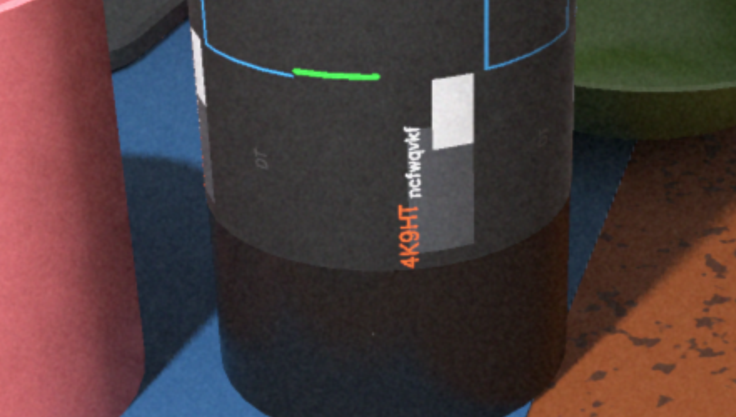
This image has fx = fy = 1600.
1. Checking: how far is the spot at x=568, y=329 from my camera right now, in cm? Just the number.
35.8
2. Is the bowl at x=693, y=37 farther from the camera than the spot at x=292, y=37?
yes
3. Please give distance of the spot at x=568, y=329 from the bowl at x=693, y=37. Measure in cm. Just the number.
15.9
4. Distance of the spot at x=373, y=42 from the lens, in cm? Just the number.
28.1
